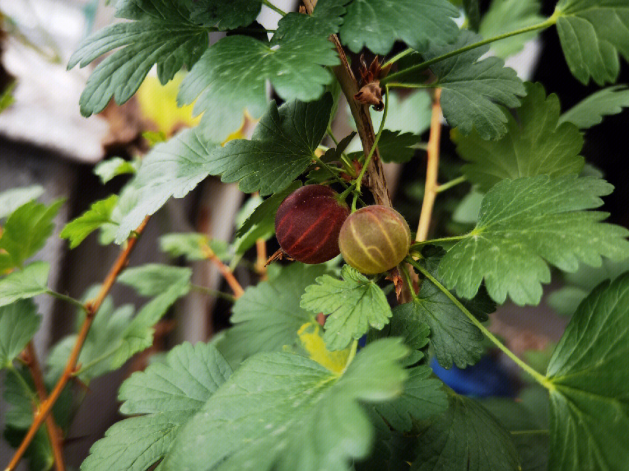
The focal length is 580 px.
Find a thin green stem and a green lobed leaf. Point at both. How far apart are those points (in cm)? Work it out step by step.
Thin green stem: pixel (470, 47), depth ≈ 12.1 cm
Green lobed leaf: pixel (253, 78), depth ≈ 10.5 cm
Offset across the image ≈ 4.5 cm
Depth offset = 12.1 − 10.5 = 1.6 cm
Total distance = √(offset across the image² + depth offset²) = √(4.5² + 1.6²) = 4.8 cm
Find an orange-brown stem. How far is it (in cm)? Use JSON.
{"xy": [431, 170], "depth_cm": 18.8}
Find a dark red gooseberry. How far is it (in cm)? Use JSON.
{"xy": [311, 224], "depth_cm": 12.3}
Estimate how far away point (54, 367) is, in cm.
21.8
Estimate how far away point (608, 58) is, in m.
0.116
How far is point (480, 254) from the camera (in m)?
0.115
